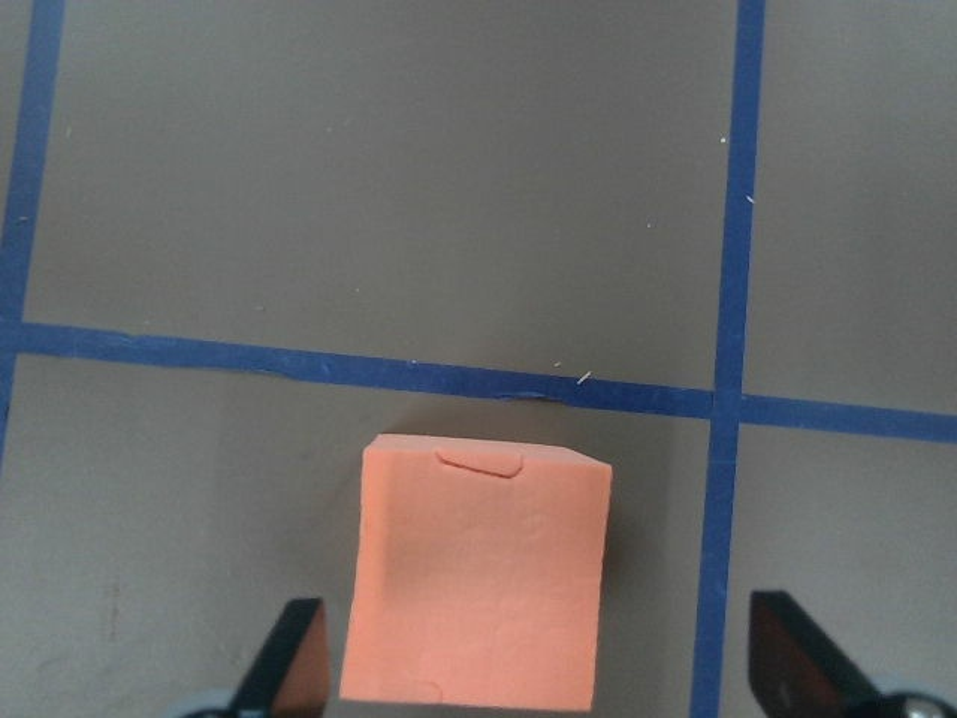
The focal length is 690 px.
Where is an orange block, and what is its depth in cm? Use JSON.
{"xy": [483, 531], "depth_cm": 16.7}
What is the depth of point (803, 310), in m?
0.24
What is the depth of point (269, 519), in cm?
22.1
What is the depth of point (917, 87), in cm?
24.5
